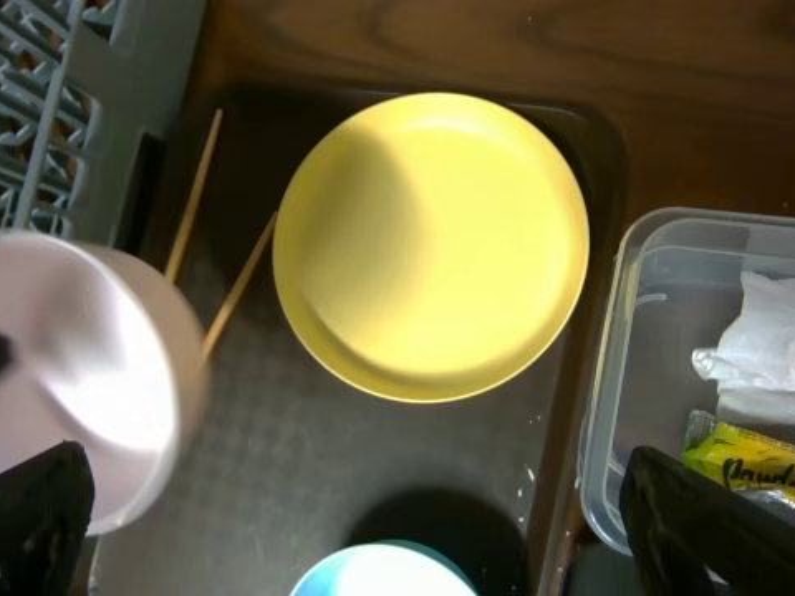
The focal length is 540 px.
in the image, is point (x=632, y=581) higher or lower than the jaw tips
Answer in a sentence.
In the image, point (x=632, y=581) appears lower than the jaw tips.
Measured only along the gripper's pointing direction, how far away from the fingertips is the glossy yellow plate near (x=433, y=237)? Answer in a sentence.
In the pointing direction, the distance still to close between the jaws and the glossy yellow plate near (x=433, y=237) is 25 centimeters.
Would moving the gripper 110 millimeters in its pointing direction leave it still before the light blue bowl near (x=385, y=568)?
Yes.
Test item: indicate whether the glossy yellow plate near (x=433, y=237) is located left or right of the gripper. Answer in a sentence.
For alignment with the glossy yellow plate near (x=433, y=237), the direction of travel is right.
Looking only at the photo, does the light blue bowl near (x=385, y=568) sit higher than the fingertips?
No.
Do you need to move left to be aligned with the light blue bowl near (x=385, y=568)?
No.
